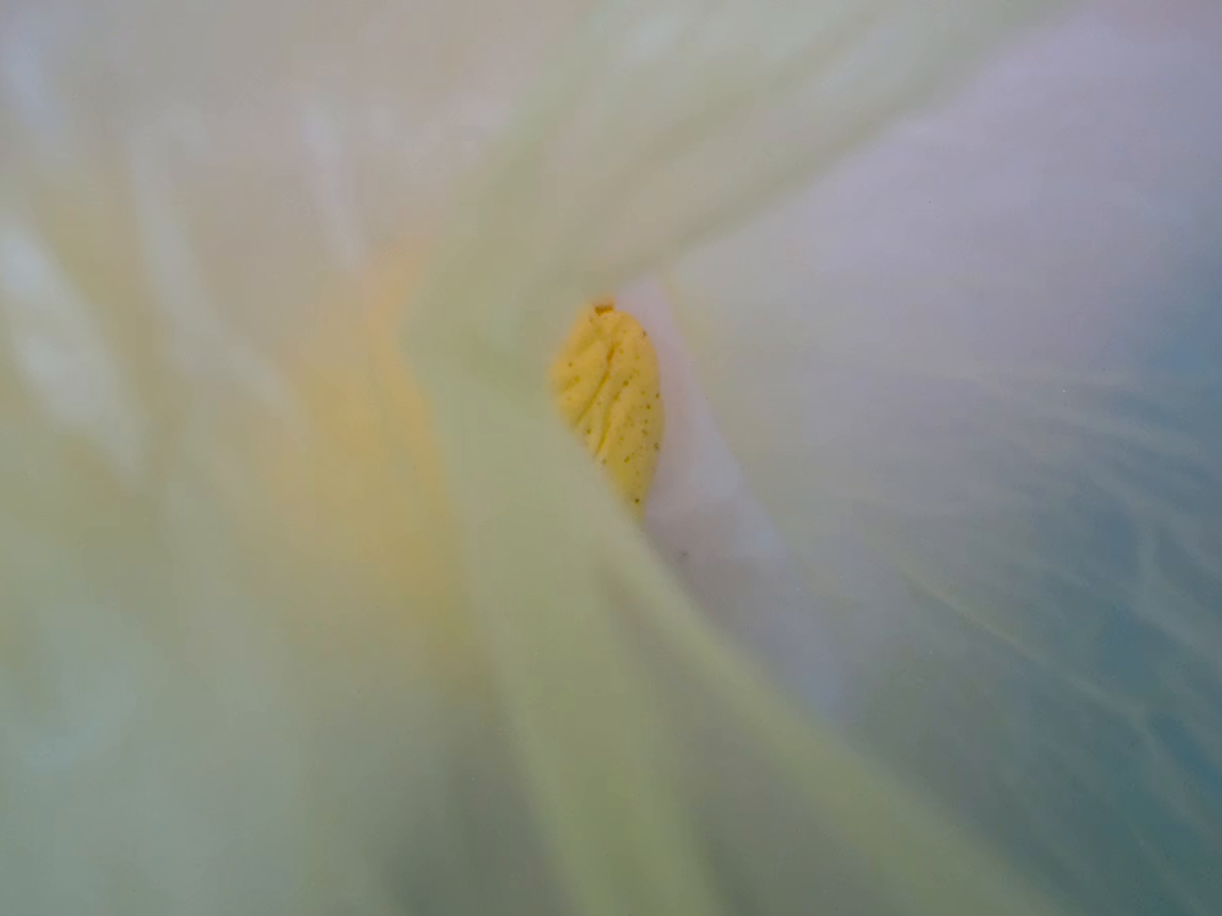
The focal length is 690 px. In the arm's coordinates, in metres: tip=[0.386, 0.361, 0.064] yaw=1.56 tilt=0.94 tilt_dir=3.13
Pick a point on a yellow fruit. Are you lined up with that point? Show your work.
Yellow fruit: at (612, 401)
Spot straight below the gripper: (542, 787)
Gap right in the picture ≈ 0.017 m
Gap up in the picture ≈ 0.079 m
Picture right, in the arm's axes = (cos(yaw), sin(yaw)) = (cos(1.56), sin(1.56)) = (0.011, 1.000)
Picture up, in the arm's axes = (-sin(yaw), cos(yaw)) = (-1.000, 0.011)
Move = gap right * picture right + gap up * picture up = 0.017 * (0.011, 1.000) + 0.079 * (-1.000, 0.011) = (-0.079, 0.018) m
New position = tip + move = (0.386, 0.361) + (-0.079, 0.018) = (0.307, 0.379) m
Distance to move = sqrt((-0.079)^2 + 0.018^2) = 0.081 m
Lined up (within 0.02 m)? 0.081 >= 0.02, so no
